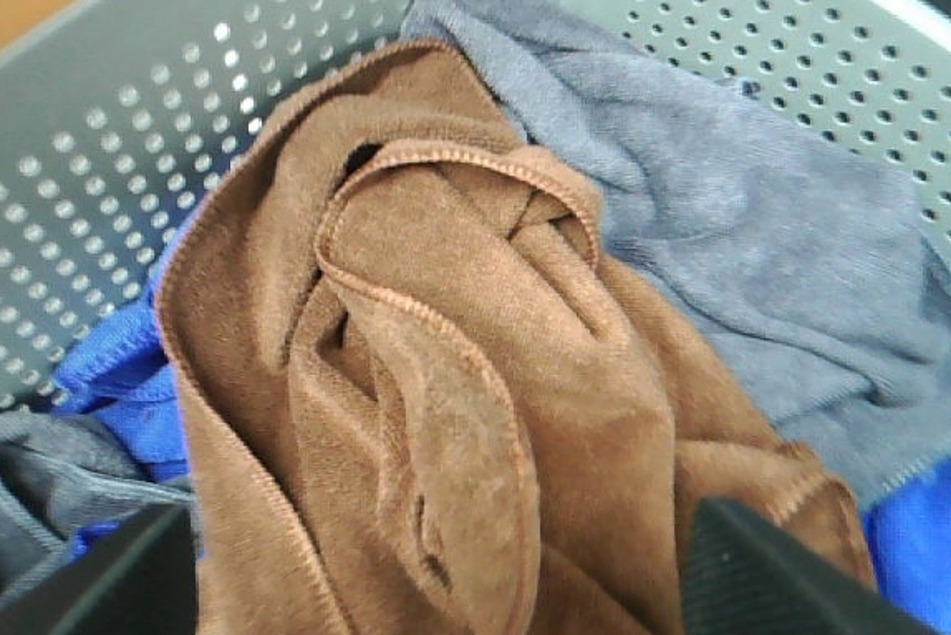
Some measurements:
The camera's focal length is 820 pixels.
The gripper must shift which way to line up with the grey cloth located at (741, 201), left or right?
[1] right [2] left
[1]

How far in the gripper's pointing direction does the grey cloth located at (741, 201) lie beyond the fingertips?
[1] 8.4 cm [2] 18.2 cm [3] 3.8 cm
[2]

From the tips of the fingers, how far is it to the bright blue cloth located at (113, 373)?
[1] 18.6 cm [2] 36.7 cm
[1]

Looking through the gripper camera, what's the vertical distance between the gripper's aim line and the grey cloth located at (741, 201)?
Up 1.8 cm

